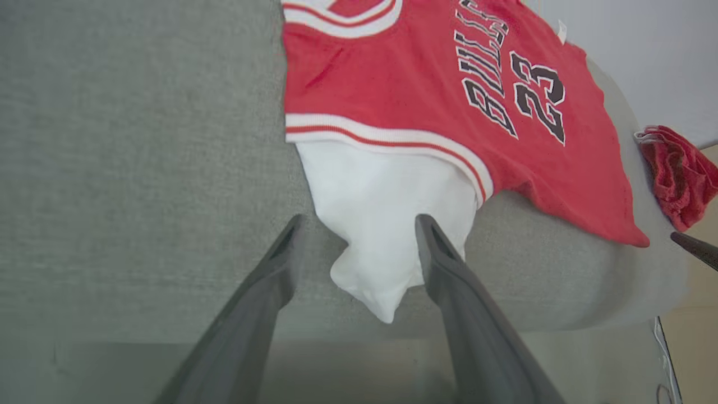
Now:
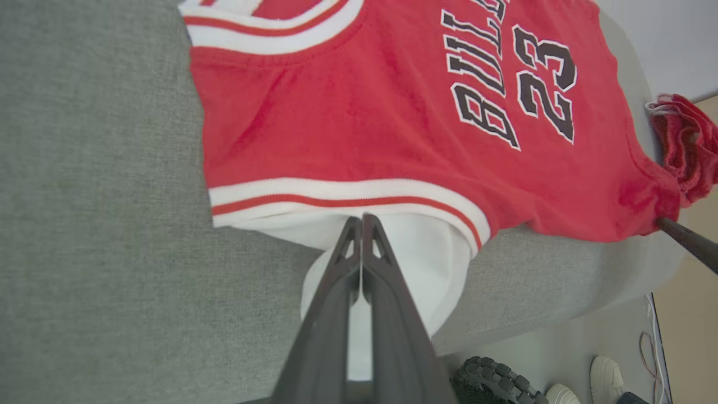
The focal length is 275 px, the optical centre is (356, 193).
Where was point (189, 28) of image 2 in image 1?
[286, 11]
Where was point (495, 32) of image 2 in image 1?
[495, 51]
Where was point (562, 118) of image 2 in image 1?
[553, 123]
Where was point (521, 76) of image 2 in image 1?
[518, 86]
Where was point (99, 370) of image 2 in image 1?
[180, 243]
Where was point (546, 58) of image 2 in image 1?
[538, 78]
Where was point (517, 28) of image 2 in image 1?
[513, 53]
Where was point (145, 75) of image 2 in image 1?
[252, 36]
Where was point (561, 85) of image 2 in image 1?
[551, 99]
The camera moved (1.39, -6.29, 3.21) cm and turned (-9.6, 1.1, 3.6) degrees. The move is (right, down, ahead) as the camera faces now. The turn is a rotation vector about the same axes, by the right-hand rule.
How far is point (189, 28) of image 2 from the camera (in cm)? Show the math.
In image 1: (286, 11)
Lens distortion: small
With the camera's turn undone = (286, 11) rotated by (9.6, -1.1, -3.6) degrees = (255, -60)
Parallax in y = -60 − 28 = -88 px
Pixels from centre = -60 − 193 = -253 px
Depth = (focal length × move down − pixels from centre × move ahead) ÷ parallax = (275 × (-6.29) − (-253) × 3.21) ÷ (-88) = (-1729.75 − (-812.13)) ÷ (-88) = -917.62 ÷ (-88) = 10.4 cm
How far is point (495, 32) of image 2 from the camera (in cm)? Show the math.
In image 1: (495, 51)
Lens distortion: small
With the camera's turn undone = (495, 51) rotated by (9.6, -1.1, -3.6) degrees = (492, -21)
Parallax in y = -21 − 32 = -53 px
Pixels from centre = -21 − 193 = -214 px
Depth = (focal length × move down − pixels from centre × move ahead) ÷ parallax = (275 × (-6.29) − (-214) × 3.21) ÷ (-53) = (-1729.75 − (-686.94)) ÷ (-53) = -1042.81 ÷ (-53) = 19.7 cm
